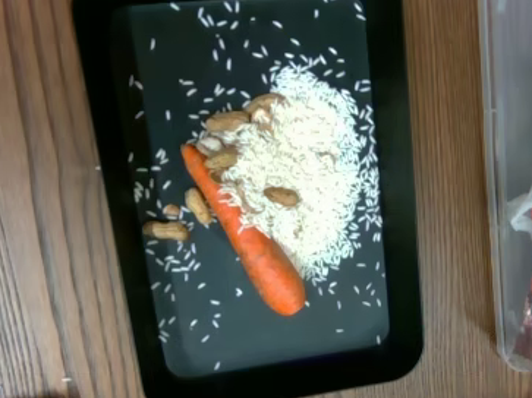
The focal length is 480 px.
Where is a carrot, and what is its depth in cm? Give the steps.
Pixel: (274, 277)
Edges: (186, 145), (296, 310)
Size in the image = sqrt((296 - 186)^2 + (310 - 145)^2) = 198 px
Real size: about 12.8 cm
Depth = focal length * real size / size in the image = 480 * 12.8 / 198 = 31.0 cm
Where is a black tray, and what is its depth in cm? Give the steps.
Pixel: (346, 346)
Edges: (110, 208), (413, 188)
Size in the image = sqrt((413 - 110)^2 + (208 - 188)^2) = 304 px
Real size: about 20.5 cm
Depth = focal length * real size / size in the image = 480 * 20.5 / 304 = 32.4 cm
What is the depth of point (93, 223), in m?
0.307
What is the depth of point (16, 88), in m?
0.286
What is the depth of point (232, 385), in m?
0.342
